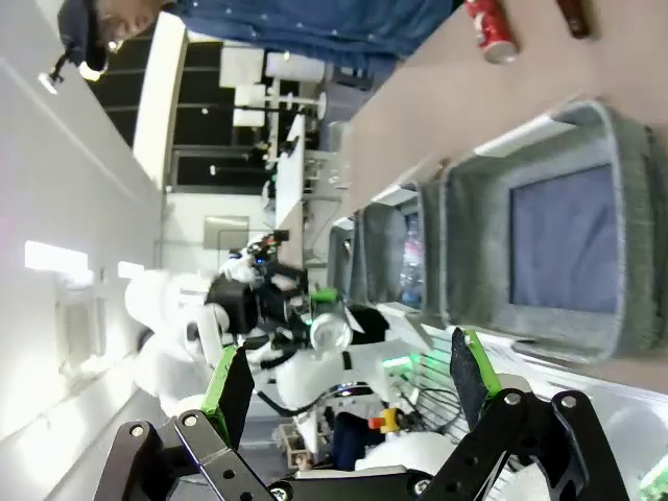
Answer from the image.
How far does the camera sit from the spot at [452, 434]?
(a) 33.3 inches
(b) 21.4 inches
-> (a)
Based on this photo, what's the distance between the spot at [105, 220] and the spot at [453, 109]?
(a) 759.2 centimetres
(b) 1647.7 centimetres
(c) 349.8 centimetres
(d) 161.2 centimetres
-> (c)
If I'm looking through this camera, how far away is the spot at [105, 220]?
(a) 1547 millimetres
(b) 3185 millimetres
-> (b)
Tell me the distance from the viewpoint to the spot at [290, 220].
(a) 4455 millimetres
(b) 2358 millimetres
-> (b)
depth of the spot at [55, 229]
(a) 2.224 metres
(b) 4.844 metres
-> (a)
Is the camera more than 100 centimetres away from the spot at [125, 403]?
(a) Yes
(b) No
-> (a)
